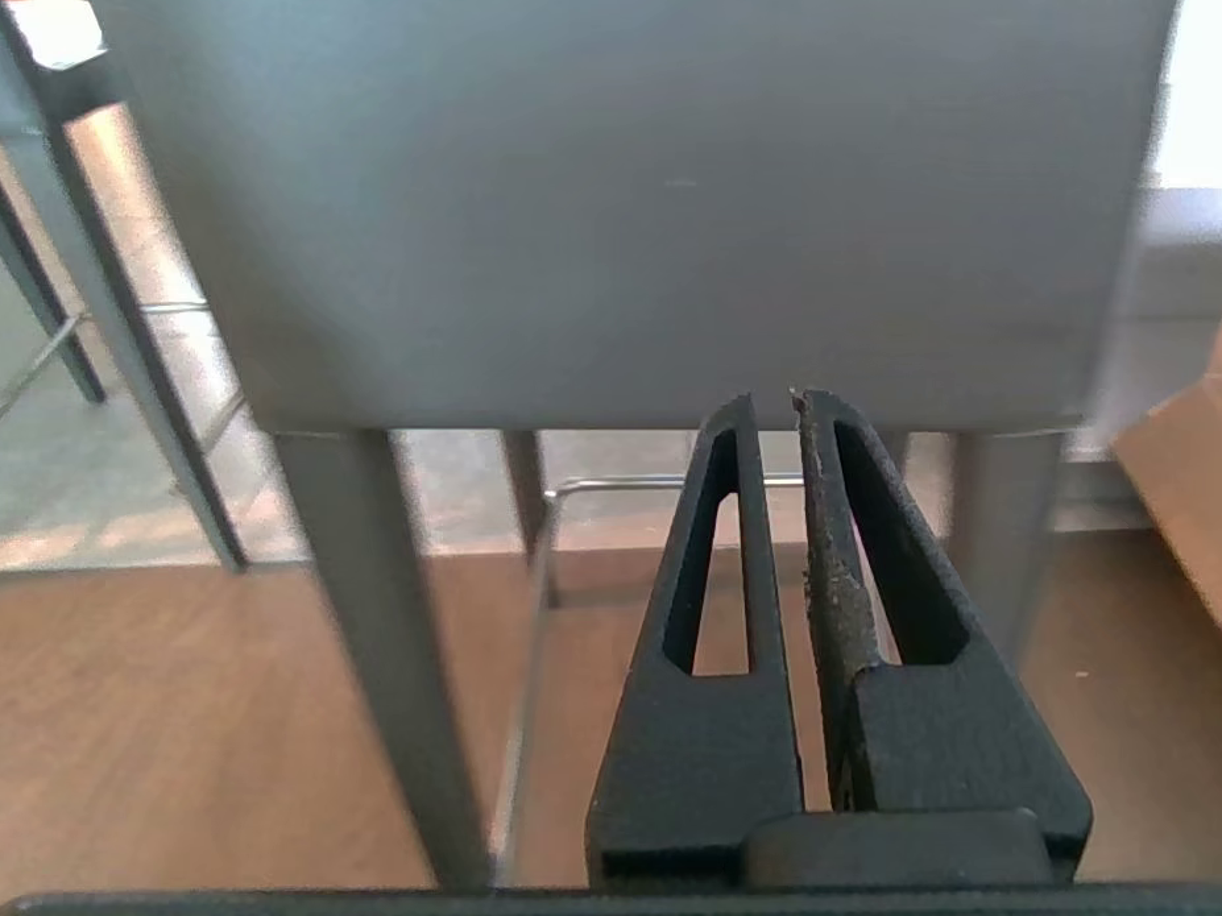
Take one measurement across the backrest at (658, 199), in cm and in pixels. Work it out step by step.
Physical size ≈ 34.2 cm
Edges: (168, 199), (1131, 199)
Size in pixels = 1131 − 168 = 963 px
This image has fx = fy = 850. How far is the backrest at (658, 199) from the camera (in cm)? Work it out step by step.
Distance = focal length × physical size / size in pixels = 850 × 34.2 / 963 = 30.2 cm
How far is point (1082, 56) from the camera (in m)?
0.267
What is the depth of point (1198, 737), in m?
0.830
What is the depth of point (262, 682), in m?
0.896
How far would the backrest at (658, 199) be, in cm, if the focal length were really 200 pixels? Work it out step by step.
Distance = focal length × physical size / size in pixels = 200 × 34.2 / 963 = 7.1 cm
